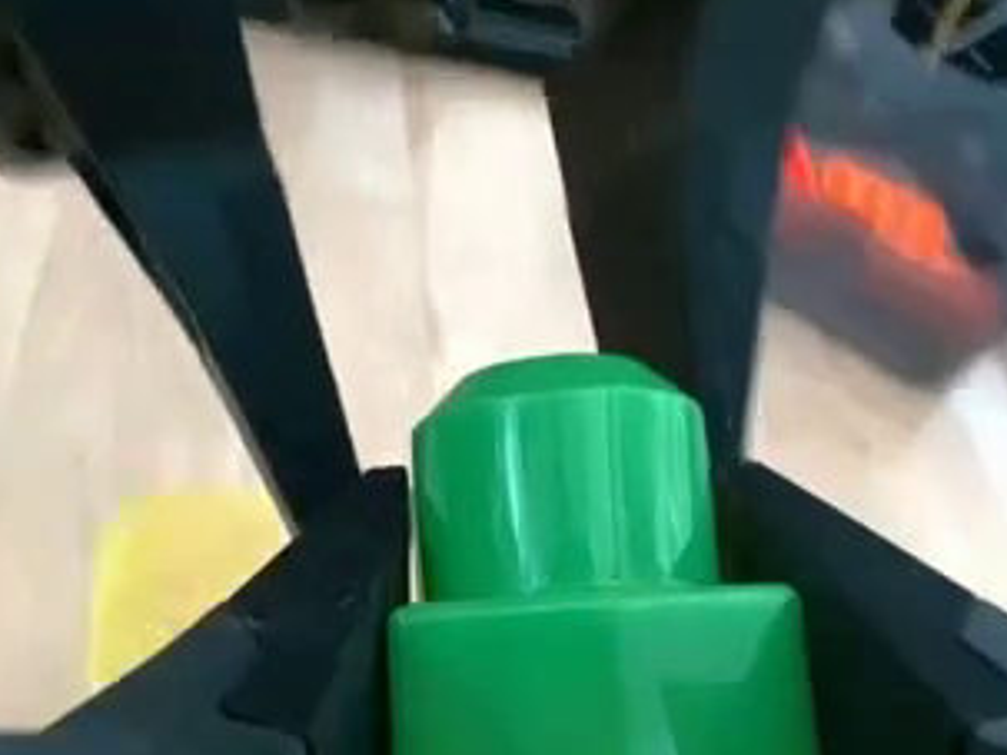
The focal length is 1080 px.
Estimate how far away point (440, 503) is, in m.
0.092
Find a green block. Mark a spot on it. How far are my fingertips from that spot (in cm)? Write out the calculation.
Where the fingertips would meet: pixel (547, 512), depth ~ 10.9 cm
Green block: pixel (606, 620), depth ~ 7.8 cm
Ahead = object depth - fingertip depth = 7.8 - 10.9 = -3.1 cm
Right of the fingertips ~ 0.1 cm
Down from the fingertips ~ 0.3 cm
Straight-line distance = sqrt(ahead**2 + right**2 + down**2) = sqrt((-3.1)**2 + 0.1**2 + 0.3**2) = 3.1 cm
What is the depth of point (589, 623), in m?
0.078
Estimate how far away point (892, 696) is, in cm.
6.7
